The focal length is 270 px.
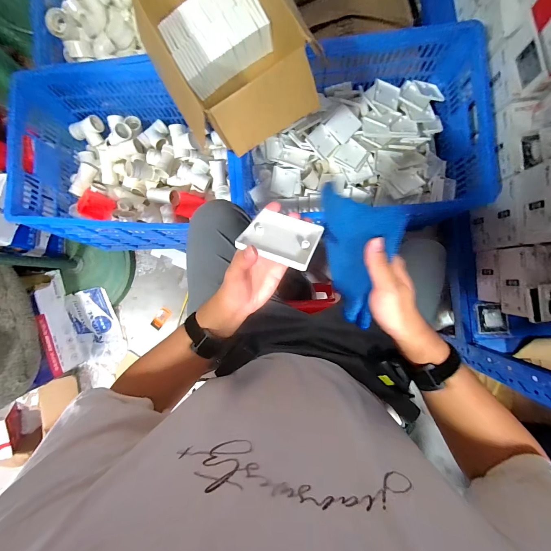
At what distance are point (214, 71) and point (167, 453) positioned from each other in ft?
2.634

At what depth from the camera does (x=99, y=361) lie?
114.1 centimetres

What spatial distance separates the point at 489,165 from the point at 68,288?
153.0 centimetres

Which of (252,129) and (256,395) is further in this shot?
(252,129)

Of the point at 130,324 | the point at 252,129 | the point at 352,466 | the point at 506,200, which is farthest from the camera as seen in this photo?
the point at 130,324

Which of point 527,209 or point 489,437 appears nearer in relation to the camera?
point 489,437

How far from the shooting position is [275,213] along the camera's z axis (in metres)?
0.352

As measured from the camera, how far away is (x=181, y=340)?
1.214 feet

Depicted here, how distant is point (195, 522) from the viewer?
17.9 cm

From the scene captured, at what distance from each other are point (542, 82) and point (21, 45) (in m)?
1.586

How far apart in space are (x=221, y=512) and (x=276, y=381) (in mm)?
188

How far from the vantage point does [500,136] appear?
2.307 feet

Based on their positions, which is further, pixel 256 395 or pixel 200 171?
pixel 200 171

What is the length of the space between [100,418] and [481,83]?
1037mm

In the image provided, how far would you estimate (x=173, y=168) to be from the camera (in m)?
0.968

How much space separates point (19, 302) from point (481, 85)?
1.540 metres

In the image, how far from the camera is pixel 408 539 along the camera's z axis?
0.605ft

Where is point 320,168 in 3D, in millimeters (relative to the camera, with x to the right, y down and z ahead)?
(153, -361, 898)

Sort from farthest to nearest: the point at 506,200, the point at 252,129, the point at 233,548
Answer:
the point at 506,200 → the point at 252,129 → the point at 233,548

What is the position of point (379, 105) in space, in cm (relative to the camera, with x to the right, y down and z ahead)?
(31.9, -52.3, 82.1)

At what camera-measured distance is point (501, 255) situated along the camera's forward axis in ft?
2.461

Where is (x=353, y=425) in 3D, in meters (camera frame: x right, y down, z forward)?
(0.087, 0.167, 0.298)

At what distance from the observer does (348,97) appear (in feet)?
2.847
